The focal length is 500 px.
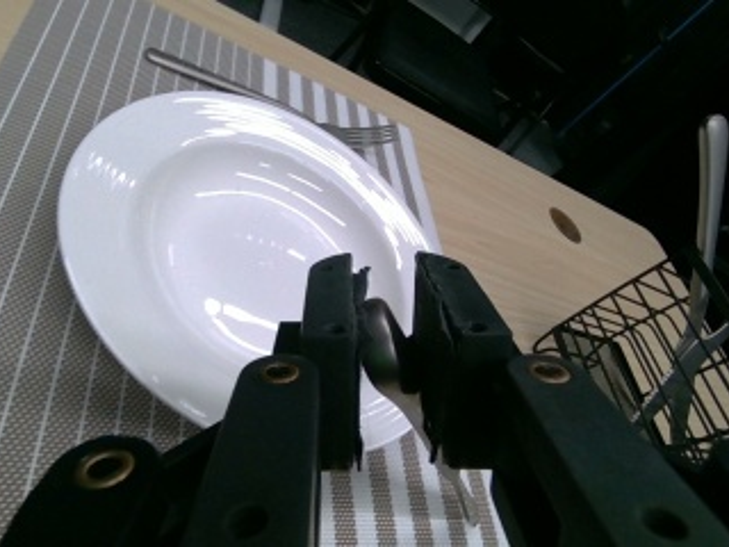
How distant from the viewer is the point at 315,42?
1902mm

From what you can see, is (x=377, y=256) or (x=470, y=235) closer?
(x=377, y=256)

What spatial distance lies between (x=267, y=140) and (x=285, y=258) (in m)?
0.073

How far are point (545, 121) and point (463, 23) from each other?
863mm

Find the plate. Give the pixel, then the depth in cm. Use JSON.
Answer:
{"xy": [203, 215], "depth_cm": 26.4}

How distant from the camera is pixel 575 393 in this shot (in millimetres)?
67

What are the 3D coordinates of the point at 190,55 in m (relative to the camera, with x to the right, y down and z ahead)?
(-0.125, -0.156, 0.348)

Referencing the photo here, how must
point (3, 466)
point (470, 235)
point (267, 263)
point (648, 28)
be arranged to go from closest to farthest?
point (3, 466) → point (267, 263) → point (470, 235) → point (648, 28)

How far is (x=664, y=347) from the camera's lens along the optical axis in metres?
0.523

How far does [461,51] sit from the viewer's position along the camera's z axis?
1355 millimetres

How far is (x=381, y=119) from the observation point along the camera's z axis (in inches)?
17.97

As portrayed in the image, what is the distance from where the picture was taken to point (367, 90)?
1.559 feet

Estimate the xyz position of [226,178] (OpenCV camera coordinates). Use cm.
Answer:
(-8.0, -5.4, 28.2)

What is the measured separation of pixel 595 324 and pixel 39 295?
0.436m

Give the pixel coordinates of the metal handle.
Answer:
[379,343]

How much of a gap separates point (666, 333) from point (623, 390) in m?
0.178

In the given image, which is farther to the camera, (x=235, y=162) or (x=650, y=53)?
(x=650, y=53)

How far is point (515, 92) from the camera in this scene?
2.431 meters

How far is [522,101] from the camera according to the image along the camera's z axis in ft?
8.011
